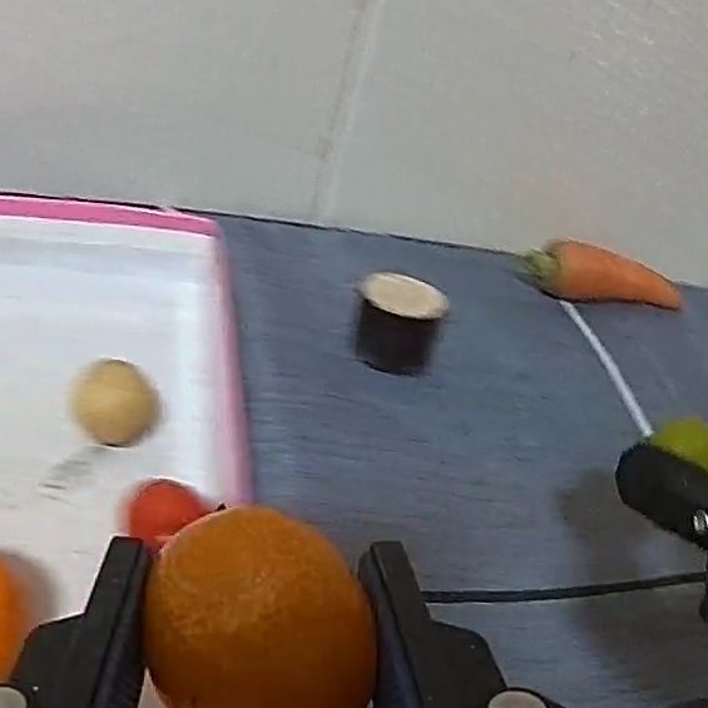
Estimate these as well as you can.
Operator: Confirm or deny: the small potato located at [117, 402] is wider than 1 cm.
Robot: yes
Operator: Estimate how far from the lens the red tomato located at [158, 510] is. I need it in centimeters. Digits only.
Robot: 19.6
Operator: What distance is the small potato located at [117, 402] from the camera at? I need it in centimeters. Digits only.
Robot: 23.0
